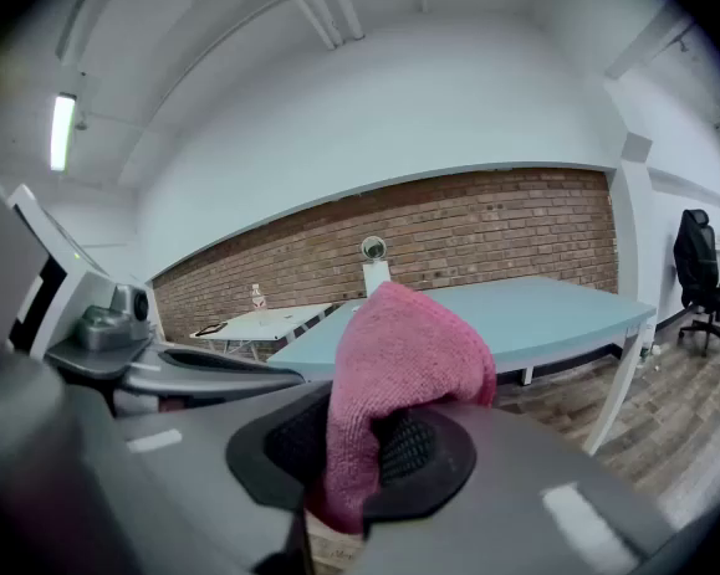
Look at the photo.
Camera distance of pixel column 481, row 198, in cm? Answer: ~94.3cm
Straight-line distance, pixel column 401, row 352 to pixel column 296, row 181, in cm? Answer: ~131.7cm
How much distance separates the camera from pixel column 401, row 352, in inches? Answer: ~3.0in
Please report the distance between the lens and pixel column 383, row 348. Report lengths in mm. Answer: ~81mm
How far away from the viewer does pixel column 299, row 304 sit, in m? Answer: ~1.369m
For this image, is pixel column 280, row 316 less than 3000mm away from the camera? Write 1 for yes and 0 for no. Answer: 1
